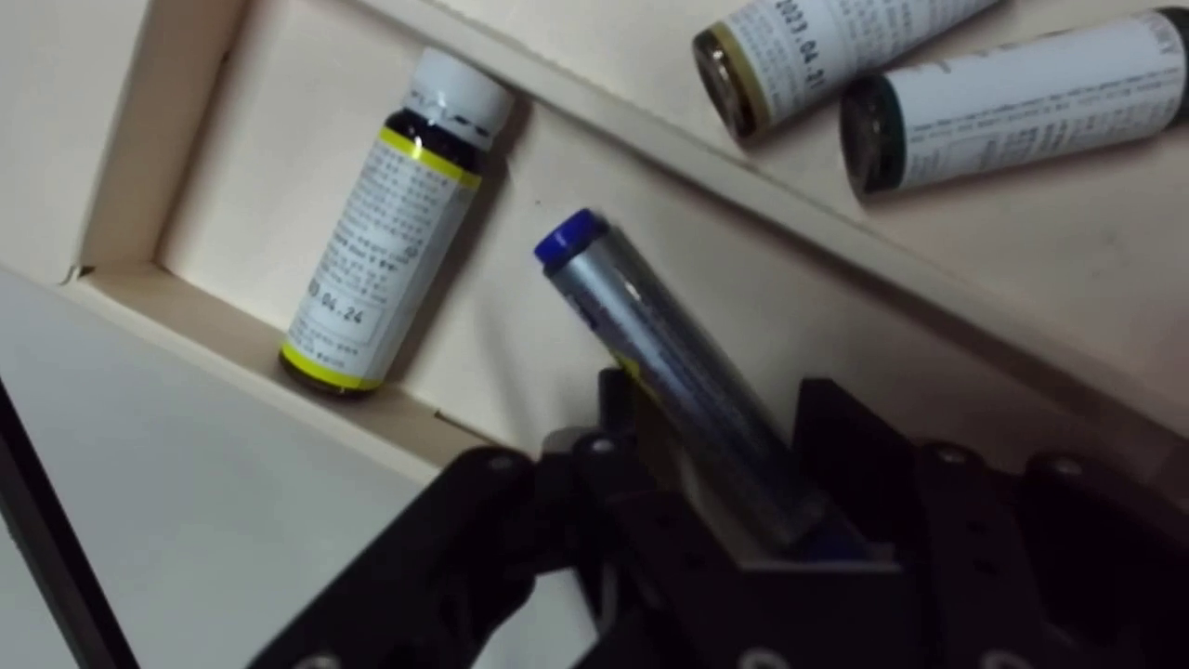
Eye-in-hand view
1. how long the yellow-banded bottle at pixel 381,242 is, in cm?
I'd put the yellow-banded bottle at pixel 381,242 at 7.4 cm.
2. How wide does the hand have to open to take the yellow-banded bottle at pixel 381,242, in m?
0.023 m, roughly.
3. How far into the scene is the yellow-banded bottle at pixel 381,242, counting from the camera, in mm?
I'd say 143 mm.
